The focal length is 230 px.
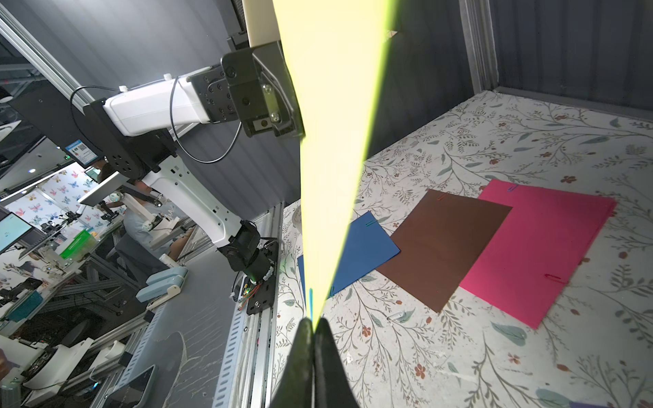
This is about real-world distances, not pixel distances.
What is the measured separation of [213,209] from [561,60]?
2.636 ft

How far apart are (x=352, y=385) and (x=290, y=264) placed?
0.296 metres

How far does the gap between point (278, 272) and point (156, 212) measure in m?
1.143

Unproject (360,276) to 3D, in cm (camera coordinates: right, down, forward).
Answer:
(6.3, 12.8, 44.3)

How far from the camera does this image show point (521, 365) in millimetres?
260

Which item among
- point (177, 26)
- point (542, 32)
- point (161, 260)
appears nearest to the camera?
point (542, 32)

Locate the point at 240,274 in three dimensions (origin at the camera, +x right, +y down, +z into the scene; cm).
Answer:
(-24.9, 18.9, 65.3)

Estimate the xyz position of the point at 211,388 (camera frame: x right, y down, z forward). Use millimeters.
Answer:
(-219, 328, 431)

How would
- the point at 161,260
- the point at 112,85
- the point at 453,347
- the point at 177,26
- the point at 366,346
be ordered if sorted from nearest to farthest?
the point at 453,347
the point at 366,346
the point at 177,26
the point at 112,85
the point at 161,260

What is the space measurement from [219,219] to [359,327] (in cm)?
33.3

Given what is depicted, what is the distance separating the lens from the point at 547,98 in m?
0.529

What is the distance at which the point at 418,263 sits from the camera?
0.403m

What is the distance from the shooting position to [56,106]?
2.135ft

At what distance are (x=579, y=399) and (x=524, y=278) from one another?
118mm

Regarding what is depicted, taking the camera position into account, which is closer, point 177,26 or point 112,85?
point 177,26

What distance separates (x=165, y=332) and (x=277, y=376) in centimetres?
46.7

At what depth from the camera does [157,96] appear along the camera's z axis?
12.32 inches

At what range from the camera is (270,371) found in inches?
15.74

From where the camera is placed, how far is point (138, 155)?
0.379 meters

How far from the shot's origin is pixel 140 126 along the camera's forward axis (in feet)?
1.125

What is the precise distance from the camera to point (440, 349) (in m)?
0.304

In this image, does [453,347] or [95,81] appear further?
[95,81]

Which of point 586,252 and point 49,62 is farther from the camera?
point 49,62
